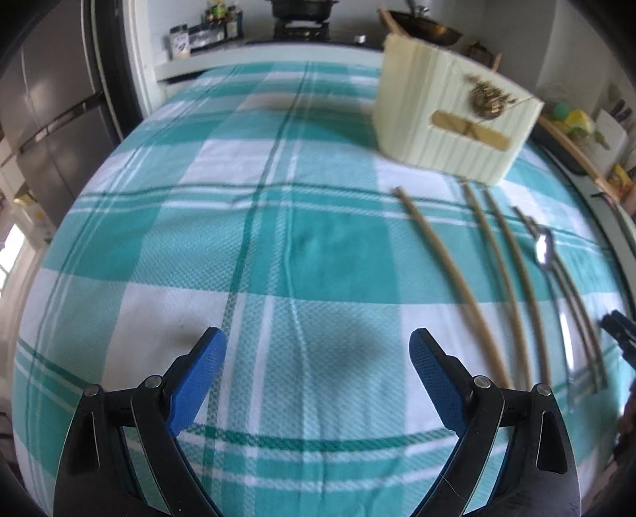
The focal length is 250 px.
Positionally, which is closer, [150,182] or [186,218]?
[186,218]

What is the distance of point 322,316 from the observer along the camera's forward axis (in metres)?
0.131

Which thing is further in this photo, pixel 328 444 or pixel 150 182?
pixel 150 182

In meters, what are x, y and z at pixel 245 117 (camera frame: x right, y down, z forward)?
(-0.088, -0.183, 0.262)

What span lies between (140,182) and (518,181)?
465 mm

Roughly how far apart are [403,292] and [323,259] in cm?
5.3

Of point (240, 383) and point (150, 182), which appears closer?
point (240, 383)

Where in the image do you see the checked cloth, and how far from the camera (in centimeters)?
(223, 246), 15.2 centimeters

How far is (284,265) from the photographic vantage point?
0.147 meters

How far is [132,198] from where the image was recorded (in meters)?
0.176

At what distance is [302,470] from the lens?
0.085 m

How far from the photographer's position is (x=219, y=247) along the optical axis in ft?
0.496

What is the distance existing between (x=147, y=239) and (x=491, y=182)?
338 mm

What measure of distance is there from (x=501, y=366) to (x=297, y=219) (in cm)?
17.0

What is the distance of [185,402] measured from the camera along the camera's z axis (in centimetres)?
6.7

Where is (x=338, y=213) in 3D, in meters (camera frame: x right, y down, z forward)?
(0.016, -0.036, 0.174)

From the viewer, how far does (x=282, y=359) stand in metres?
0.116

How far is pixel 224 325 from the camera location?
0.123 metres
